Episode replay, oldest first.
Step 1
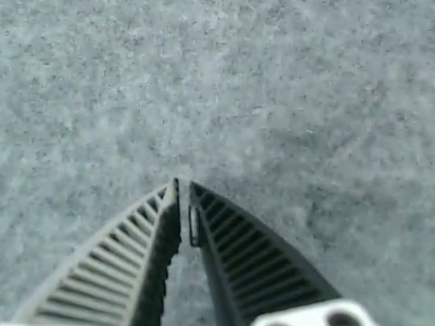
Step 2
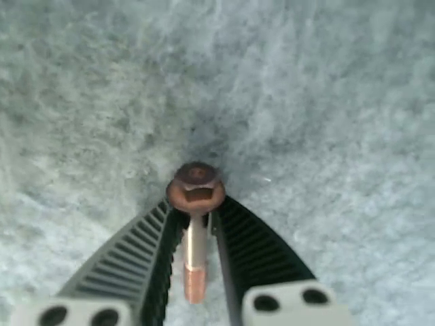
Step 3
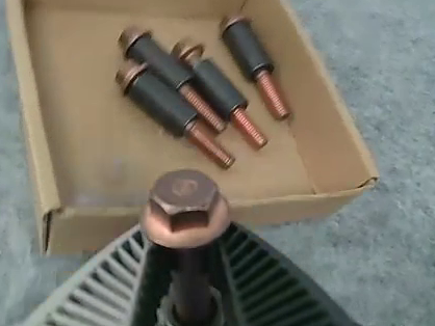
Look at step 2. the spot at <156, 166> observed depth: 10.6 cm
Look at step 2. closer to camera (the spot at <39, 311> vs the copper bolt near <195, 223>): The spot at <39, 311>
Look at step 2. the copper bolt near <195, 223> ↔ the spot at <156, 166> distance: 2.6 cm
